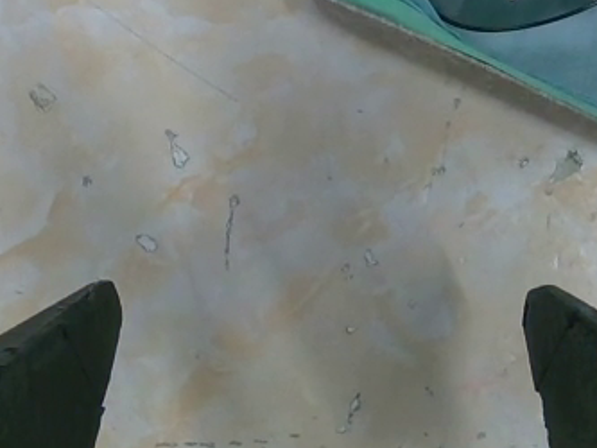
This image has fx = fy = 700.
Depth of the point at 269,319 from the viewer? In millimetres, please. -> 182 millimetres.
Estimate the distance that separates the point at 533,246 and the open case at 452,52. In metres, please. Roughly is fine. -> 0.05 metres.
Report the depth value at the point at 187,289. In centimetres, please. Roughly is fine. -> 18 centimetres.
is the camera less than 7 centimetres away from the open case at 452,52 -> No.
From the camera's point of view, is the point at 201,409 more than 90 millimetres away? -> Yes.
